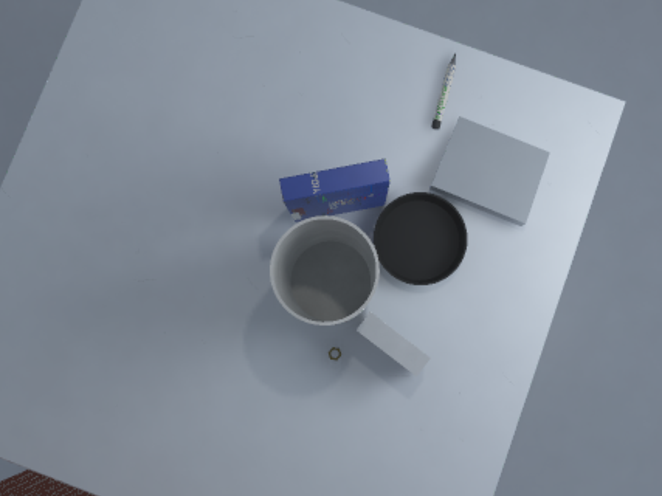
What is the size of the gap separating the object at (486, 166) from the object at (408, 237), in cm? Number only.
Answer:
0.9
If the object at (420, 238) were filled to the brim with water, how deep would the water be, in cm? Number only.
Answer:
2.1
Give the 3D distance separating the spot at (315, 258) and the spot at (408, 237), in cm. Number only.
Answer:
13.0
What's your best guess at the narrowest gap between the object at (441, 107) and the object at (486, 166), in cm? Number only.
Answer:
1.9
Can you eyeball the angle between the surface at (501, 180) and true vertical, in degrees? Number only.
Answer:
75
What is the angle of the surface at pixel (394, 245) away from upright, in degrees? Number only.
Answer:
90
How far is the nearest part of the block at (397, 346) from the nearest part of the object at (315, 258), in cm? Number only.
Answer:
0.8
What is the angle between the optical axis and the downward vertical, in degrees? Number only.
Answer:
6
